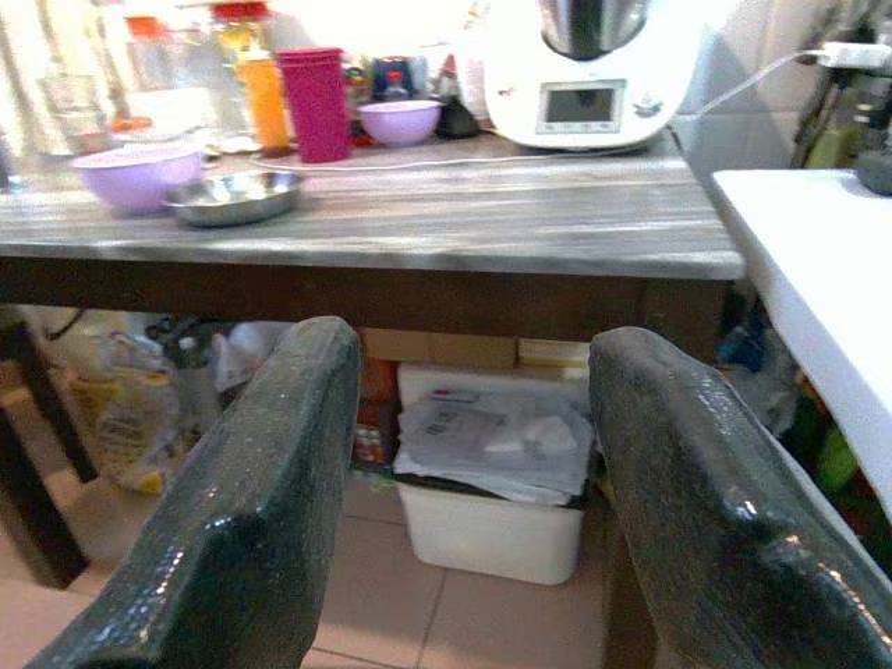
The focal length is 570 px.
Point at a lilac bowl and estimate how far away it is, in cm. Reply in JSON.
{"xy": [407, 121], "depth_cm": 91.3}
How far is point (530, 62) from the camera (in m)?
0.810
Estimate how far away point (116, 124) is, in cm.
108.1
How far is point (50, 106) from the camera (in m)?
0.923
